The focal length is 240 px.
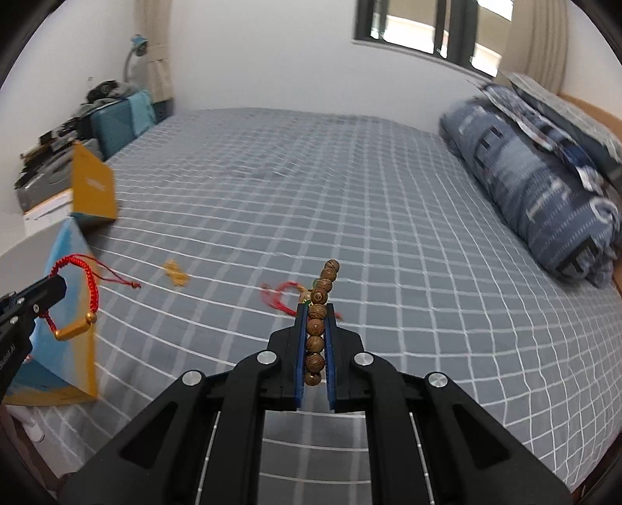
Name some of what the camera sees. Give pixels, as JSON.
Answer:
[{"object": "wooden bead bracelet", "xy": [316, 330]}]

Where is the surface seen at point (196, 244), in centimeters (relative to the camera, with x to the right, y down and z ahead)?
(-20.3, -1.4, 36.7)

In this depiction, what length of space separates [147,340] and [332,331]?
26.3cm

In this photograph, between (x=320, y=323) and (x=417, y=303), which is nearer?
(x=320, y=323)

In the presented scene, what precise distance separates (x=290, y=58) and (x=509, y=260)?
1142mm

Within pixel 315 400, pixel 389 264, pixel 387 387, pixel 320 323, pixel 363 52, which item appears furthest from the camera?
pixel 363 52

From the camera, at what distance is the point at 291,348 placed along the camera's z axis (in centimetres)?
8.4

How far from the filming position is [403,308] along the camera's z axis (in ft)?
1.000

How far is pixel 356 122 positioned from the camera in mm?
928

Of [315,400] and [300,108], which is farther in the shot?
[300,108]

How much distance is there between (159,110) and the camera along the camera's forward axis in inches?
37.04

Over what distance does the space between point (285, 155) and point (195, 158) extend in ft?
0.998

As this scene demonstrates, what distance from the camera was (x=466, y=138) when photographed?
0.697 m

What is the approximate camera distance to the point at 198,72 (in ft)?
2.841

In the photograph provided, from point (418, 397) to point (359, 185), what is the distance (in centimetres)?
58.1

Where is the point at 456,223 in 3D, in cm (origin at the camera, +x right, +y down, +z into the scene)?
(33.1, -7.2, 50.3)

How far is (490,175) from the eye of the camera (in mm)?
585

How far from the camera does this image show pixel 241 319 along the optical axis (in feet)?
0.888
